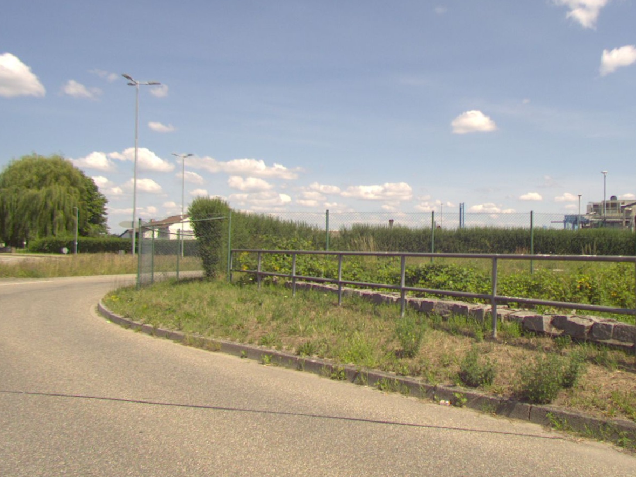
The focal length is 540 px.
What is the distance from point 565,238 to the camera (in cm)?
3060

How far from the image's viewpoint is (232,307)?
34.6 ft

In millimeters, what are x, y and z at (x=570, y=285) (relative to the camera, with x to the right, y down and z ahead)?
(6341, 1151, 12849)

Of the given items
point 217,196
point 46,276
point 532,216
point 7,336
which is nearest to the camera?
point 7,336

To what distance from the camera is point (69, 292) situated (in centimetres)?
1849

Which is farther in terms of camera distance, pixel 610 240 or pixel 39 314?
pixel 610 240

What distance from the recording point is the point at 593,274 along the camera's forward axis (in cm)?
1347

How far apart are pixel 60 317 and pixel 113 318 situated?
1.36 metres

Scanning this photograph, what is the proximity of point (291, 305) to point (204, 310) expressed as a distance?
1.85 m

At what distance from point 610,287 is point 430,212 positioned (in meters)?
5.03

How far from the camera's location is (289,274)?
528 inches

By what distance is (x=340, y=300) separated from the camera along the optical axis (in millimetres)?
9833

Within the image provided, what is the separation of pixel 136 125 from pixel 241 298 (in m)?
22.2

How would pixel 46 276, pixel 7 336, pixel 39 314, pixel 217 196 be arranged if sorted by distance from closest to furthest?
pixel 7 336, pixel 39 314, pixel 217 196, pixel 46 276

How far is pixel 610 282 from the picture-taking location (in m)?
12.8

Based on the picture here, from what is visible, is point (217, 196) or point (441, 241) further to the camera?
point (441, 241)

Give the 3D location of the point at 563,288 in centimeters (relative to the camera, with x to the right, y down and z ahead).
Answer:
(618, 123, 1289)

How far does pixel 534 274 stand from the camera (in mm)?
13913

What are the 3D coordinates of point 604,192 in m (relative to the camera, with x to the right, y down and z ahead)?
(18.08, -2.83, 31.94)

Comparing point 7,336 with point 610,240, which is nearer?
point 7,336

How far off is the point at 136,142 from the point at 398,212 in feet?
68.4

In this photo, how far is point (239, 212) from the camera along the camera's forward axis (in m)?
21.6

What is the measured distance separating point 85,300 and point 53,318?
170 inches
